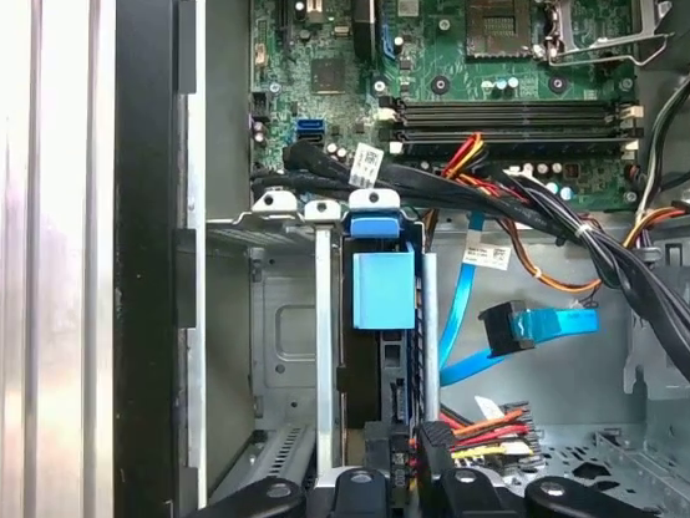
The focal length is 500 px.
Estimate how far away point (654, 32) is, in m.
0.290
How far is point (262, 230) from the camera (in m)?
0.204
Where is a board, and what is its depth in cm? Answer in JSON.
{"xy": [313, 77], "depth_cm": 31.4}
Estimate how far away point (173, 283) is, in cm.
15.4
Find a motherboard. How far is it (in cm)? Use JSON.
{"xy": [401, 52], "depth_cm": 31.6}
